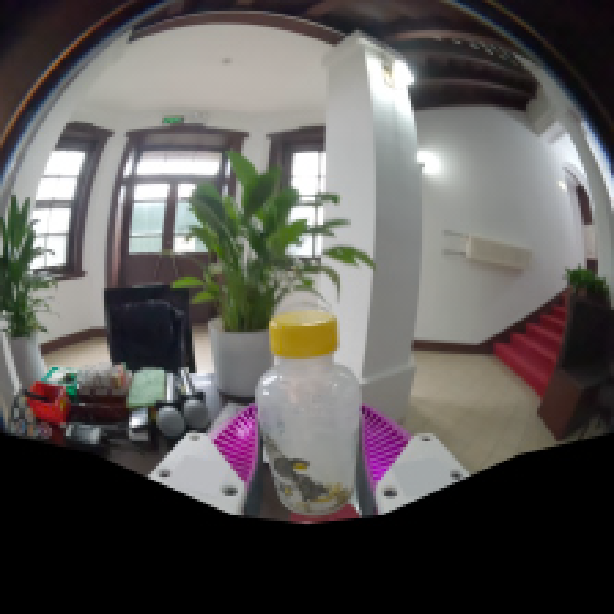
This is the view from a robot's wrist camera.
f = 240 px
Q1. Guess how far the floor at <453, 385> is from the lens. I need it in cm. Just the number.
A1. 184.0

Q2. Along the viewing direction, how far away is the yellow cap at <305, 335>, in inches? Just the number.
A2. 3.9

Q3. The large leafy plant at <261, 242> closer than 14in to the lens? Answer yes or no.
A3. No.

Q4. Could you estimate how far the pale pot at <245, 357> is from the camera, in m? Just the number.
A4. 0.481

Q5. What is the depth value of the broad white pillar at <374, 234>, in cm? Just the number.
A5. 104.9

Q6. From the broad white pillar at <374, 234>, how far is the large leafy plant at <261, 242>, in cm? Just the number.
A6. 69.5

